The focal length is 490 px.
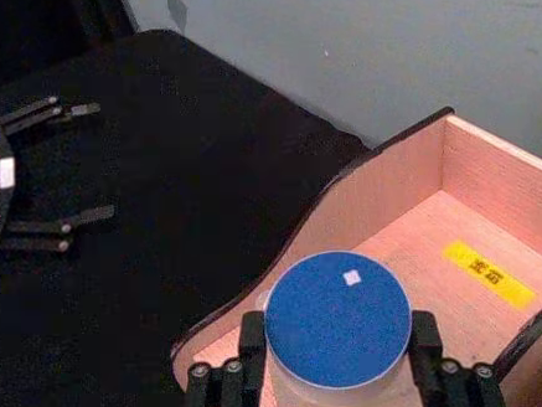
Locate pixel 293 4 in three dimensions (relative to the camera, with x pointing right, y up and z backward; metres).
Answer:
(0.022, 0.191, -0.457)

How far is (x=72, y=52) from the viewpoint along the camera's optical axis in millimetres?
865

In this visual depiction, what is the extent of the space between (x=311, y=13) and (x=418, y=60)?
12.9cm

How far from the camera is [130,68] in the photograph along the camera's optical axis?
68.3 centimetres

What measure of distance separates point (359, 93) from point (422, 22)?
0.120 m

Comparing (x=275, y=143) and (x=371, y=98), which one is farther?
(x=275, y=143)

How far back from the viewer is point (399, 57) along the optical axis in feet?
1.234

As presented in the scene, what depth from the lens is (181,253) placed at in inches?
16.18

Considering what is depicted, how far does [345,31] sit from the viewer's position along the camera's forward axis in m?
0.416

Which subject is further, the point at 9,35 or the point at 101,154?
the point at 9,35

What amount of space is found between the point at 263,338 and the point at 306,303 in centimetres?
1.8

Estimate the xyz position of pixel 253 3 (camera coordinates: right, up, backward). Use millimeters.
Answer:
(-18, 217, -519)

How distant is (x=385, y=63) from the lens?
0.394 meters

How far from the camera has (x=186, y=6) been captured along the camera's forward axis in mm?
672

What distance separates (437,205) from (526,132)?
9.3cm

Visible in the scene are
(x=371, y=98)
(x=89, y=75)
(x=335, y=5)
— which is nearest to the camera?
(x=335, y=5)

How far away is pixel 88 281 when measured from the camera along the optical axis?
0.407 metres

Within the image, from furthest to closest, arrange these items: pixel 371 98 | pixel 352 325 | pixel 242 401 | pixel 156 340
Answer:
1. pixel 371 98
2. pixel 156 340
3. pixel 352 325
4. pixel 242 401

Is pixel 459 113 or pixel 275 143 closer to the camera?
pixel 459 113

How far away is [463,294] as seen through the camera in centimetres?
23.8

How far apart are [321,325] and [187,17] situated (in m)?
0.629

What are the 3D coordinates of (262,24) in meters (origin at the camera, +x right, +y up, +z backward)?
(-0.009, 0.197, -0.528)

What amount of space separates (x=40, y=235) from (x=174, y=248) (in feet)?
0.469
